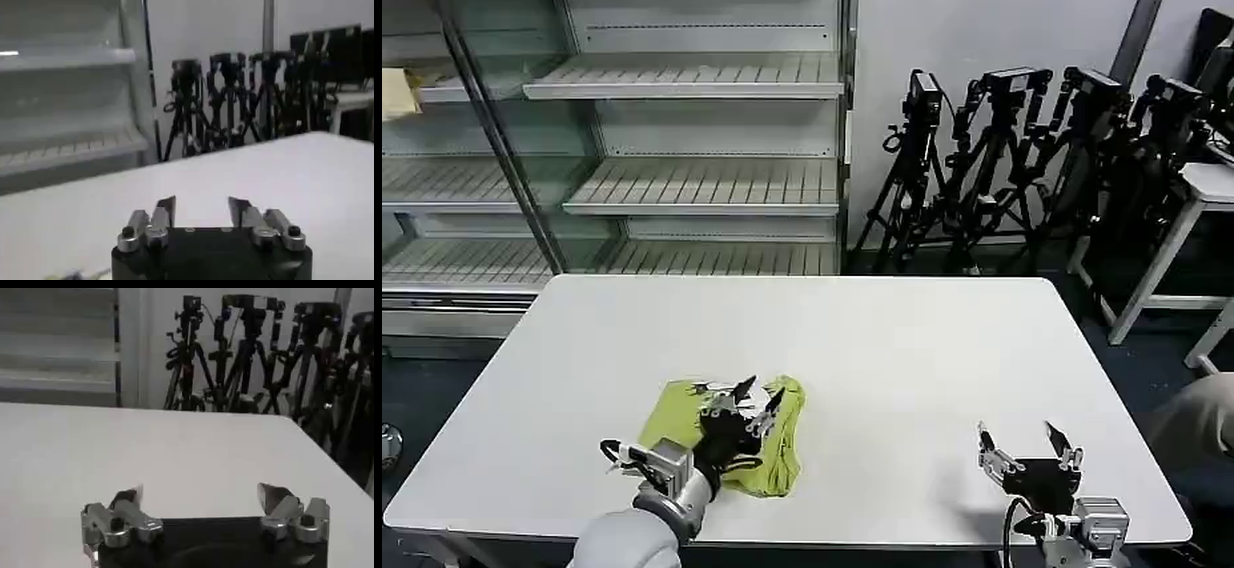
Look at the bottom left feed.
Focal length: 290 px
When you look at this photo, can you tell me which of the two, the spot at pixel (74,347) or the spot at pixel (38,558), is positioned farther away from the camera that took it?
spot at pixel (74,347)
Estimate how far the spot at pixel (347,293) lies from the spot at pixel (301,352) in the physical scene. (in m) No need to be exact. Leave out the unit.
0.6
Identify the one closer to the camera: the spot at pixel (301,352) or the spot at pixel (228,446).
spot at pixel (228,446)
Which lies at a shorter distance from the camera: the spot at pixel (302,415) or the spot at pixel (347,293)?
spot at pixel (302,415)
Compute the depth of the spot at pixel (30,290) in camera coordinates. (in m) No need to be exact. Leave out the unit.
1.3
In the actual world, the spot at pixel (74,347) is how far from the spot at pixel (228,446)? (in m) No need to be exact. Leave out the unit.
1.2
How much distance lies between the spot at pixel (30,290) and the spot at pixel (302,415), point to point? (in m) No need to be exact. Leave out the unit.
1.3
